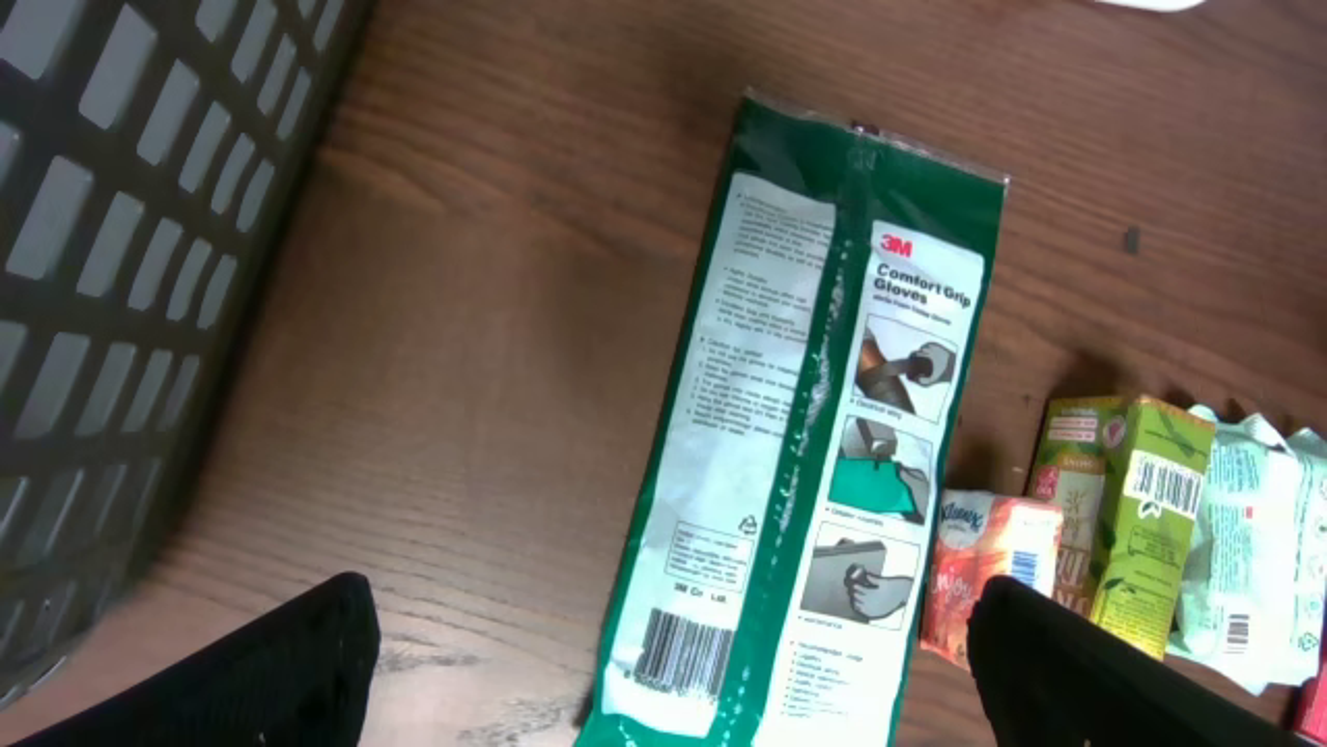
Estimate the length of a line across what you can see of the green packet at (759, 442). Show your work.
Physical size ≈ 13.3 cm
Edge pixels: (659, 419), (938, 484)
Size in the image = √((938 − 659)² + (484 − 419)²) = 286 px
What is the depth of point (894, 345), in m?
0.306
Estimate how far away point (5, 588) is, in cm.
17.0
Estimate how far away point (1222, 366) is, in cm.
34.8
